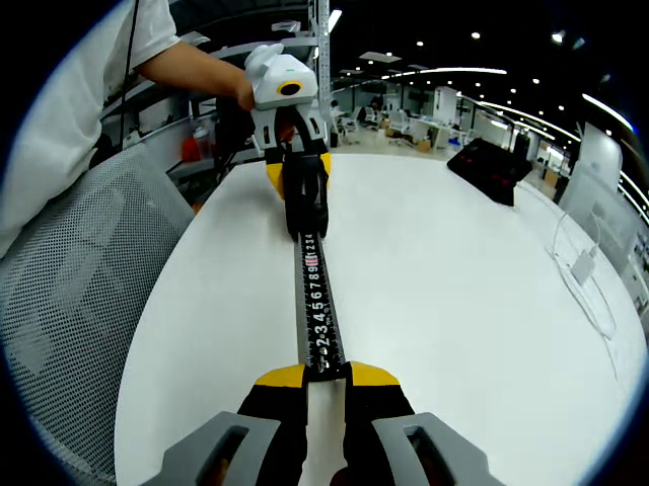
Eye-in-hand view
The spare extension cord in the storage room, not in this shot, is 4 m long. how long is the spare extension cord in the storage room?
The spare extension cord is 4 m long.
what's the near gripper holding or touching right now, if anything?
It's gripping the near end of a black measuring tape.
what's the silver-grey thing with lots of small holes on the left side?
A mesh chair back
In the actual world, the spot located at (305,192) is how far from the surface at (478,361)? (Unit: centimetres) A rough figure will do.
22 cm.
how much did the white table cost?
I can't tell the table's price from a photo.
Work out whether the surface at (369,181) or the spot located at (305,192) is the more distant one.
The surface at (369,181).
